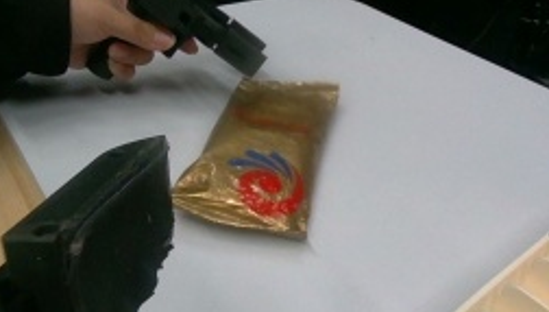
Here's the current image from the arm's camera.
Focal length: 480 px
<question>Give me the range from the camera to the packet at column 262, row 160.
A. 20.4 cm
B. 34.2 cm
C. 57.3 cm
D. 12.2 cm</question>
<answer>B</answer>
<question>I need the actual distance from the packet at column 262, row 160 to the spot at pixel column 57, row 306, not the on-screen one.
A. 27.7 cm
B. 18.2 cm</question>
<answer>A</answer>
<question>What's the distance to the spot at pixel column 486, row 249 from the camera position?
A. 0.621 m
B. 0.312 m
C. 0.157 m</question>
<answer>B</answer>
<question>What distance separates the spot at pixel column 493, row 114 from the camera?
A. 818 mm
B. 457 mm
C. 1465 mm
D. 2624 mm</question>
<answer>B</answer>
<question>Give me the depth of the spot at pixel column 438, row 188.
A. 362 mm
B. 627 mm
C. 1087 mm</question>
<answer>A</answer>
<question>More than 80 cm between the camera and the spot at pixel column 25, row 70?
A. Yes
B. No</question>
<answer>B</answer>
